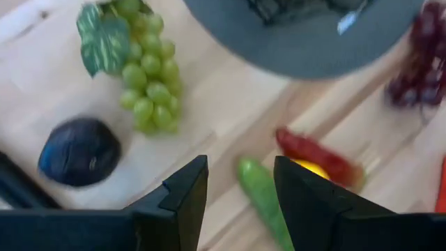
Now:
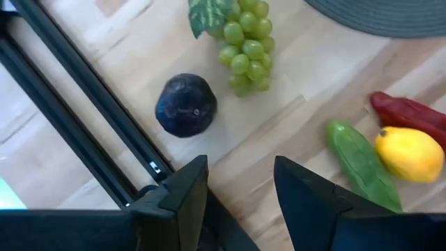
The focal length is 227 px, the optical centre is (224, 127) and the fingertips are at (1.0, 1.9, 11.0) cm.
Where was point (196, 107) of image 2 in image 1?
[93, 155]
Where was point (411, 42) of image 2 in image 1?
[307, 81]
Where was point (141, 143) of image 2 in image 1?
[25, 196]
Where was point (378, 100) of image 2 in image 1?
[282, 136]
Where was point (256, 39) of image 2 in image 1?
[161, 80]
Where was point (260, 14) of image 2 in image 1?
[166, 54]
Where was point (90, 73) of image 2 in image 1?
out of view
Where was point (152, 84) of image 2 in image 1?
[40, 123]
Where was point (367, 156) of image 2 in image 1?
[271, 194]
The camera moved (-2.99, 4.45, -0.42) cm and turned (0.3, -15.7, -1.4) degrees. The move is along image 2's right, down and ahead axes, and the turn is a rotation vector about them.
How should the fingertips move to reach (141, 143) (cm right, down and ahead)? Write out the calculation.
Same point in image 1: (25, 196)
Lens distortion: small
Corrected for the turn = (25, 196) rotated by (-0.3, 15.7, 1.4) degrees = (114, 182)
Disparity in y = 182 − 143 = 39 px
Pixels from centre = 182 − 127 = 55 px
Depth = (focal length × move down − pixels from centre × move ahead) ÷ disparity = (227 × 4.45 − 55 × (-0.42)) ÷ 39 = (1010.15 − (-23.1)) ÷ 39 = 1033.25 ÷ 39 = 26.5 cm
Right of the camera ≈ -9.8 cm
Down from the camera ≈ 1.8 cm
Offset = (right, down, depth) − fingertips = (-9.8, 1.8, 26.5) − (1.0, 1.9, 11.0) = (-10.8, -0.1, 15.5) cm
Between the fingers? no
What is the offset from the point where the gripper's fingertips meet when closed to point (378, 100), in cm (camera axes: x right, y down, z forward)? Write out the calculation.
Same point in image 1: (282, 136)
Lens distortion: small
Corrected for the turn = (282, 136) rotated by (-0.3, 15.7, 1.4) degrees = (355, 141)
Disparity in y = 141 − 100 = 41 px
Pixels from centre = 141 − 127 = 14 px
Depth = (focal length × move down − pixels from centre × move ahead) ÷ disparity = (227 × 4.45 − 14 × (-0.42)) ÷ 41 = (1010.15 − (-5.88)) ÷ 41 = 1016.03 ÷ 41 = 24.8 cm
Right of the camera ≈ 17.1 cm
Down from the camera ≈ -3.0 cm
Offset = (right, down, depth) − fingertips = (17.1, -3.0, 24.8) − (1.0, 1.9, 11.0) = (16.1, -4.9, 13.8) cm
Between the fingers? no
